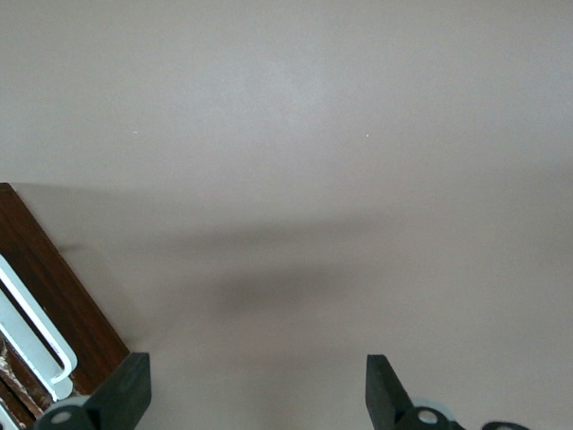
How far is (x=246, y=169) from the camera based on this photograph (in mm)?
537

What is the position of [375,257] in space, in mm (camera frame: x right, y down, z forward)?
(139, 66, 574)

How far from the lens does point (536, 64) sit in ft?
1.723

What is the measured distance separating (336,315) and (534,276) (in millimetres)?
327

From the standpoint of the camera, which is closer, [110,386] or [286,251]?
[110,386]

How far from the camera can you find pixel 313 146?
1.755 ft

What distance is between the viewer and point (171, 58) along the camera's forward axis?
0.502 m

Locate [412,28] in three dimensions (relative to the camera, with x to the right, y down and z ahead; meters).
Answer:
(0.172, -0.255, 0.508)

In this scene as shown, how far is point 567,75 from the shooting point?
1.740ft

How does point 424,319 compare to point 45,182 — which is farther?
point 424,319

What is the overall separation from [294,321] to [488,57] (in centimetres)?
48.3

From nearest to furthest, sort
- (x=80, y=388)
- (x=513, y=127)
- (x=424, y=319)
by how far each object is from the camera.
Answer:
1. (x=80, y=388)
2. (x=513, y=127)
3. (x=424, y=319)

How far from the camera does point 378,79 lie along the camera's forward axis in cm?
52.0

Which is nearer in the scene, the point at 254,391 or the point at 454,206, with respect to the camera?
the point at 454,206

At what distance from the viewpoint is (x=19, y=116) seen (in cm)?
50.8

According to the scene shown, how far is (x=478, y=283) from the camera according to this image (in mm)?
591

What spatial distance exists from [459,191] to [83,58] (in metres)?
0.569

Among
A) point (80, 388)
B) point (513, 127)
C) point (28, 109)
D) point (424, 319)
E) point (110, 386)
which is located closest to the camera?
point (110, 386)

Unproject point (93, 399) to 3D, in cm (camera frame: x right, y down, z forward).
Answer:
(-6.1, 5.8, 11.4)

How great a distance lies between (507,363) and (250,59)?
2.108 ft

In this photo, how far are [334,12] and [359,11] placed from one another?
3.3 centimetres

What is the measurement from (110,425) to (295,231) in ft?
1.482

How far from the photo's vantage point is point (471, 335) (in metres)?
0.608
